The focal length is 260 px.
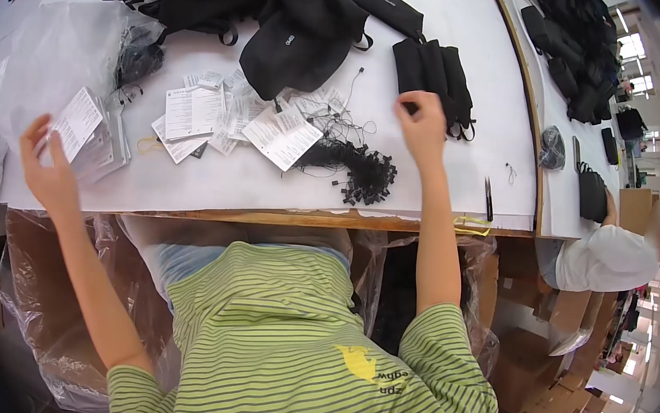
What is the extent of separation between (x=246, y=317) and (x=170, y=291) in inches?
7.08

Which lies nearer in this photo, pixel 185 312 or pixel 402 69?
pixel 185 312

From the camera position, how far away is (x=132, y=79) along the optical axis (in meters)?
0.298

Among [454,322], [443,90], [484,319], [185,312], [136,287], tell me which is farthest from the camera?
[484,319]

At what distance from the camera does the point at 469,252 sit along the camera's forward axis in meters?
0.928

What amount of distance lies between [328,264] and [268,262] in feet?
0.364

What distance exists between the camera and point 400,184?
46.2 cm

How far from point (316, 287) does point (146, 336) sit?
2.150 feet

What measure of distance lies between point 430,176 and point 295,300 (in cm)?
26.1

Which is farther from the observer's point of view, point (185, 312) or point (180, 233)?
point (180, 233)

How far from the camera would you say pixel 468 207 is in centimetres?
51.6

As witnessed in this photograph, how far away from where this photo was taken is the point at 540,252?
32.94 inches

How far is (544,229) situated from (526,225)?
0.068 m

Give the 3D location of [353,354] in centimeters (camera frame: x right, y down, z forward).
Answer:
(2.7, 15.9, 24.8)

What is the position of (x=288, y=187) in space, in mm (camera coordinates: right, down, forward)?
(-65, -30, 409)

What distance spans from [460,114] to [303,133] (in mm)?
360

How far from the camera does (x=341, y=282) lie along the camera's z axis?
1.483 ft

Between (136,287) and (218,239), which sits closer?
(218,239)

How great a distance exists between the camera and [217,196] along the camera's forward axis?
378mm

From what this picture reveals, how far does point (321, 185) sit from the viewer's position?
0.425 metres

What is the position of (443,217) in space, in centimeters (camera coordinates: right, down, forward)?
(16.8, 1.4, 35.5)

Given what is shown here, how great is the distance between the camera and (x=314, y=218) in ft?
1.403

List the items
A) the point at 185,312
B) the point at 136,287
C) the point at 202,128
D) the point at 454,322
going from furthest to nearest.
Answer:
the point at 136,287, the point at 202,128, the point at 185,312, the point at 454,322
